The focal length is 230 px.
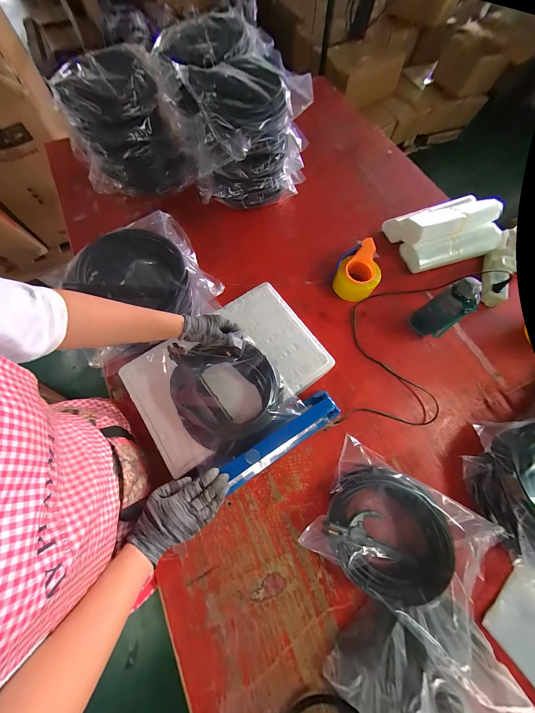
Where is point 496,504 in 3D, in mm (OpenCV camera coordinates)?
(470, 305, 467)

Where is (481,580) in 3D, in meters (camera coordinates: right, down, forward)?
(0.400, 0.419, 0.427)

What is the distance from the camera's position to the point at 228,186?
0.630 meters

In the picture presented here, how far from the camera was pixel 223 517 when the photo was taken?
1.583ft

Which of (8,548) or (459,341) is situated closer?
(8,548)

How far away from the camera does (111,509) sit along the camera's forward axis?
31.6cm

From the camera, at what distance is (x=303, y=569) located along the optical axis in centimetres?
45.6

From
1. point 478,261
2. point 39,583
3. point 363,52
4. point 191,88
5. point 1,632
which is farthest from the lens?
point 363,52

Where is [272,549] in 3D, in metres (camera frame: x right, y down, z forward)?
(0.010, 0.395, 0.465)

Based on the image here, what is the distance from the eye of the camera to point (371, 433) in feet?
1.756

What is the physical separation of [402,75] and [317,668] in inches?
95.23

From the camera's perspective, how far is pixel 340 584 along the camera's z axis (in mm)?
451

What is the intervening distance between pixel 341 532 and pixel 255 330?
1.451 ft

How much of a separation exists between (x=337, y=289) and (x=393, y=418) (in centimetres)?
36.1

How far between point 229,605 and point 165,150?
118.9cm

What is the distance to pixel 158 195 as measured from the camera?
75.0cm

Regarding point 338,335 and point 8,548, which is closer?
point 8,548

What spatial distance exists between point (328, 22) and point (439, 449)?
5.373ft

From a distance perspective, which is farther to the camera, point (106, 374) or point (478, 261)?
point (478, 261)

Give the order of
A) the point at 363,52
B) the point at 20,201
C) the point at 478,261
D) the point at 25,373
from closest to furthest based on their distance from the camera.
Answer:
the point at 25,373 < the point at 478,261 < the point at 363,52 < the point at 20,201

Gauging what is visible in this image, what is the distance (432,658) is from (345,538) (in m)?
0.200

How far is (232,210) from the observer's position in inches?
29.10

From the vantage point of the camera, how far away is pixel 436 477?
0.508 meters
